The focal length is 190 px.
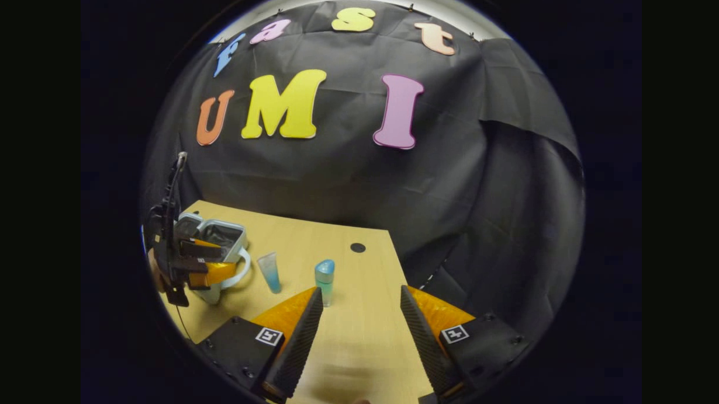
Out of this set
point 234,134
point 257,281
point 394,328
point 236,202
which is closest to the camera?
point 394,328

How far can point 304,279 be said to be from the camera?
1.485 feet

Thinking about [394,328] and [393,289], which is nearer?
[394,328]

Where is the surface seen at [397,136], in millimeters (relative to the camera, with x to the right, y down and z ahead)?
(140, -277, 633)

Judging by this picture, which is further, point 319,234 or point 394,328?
point 319,234

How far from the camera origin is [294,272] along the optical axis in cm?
47.1

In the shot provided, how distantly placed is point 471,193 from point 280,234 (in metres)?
0.872

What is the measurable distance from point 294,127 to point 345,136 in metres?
0.200

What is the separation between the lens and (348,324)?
0.329 metres

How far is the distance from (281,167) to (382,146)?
405 millimetres

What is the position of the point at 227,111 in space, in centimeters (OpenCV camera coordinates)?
(-60.2, -47.3, 57.7)

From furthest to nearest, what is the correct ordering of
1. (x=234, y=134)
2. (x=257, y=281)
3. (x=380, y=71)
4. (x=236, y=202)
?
(x=236, y=202) → (x=234, y=134) → (x=380, y=71) → (x=257, y=281)

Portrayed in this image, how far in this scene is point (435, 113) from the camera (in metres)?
0.628

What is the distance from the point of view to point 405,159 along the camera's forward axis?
2.257ft

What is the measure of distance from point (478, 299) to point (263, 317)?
3.189 feet

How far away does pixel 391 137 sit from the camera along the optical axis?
2.082ft

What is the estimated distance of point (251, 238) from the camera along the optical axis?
0.585 m

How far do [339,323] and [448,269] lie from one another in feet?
2.590

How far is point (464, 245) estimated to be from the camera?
32.20 inches

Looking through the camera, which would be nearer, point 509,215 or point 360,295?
point 360,295

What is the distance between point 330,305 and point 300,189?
0.510 metres

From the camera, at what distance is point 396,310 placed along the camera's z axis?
1.255 feet

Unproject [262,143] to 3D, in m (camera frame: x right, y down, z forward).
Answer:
(-0.394, -0.269, 0.638)
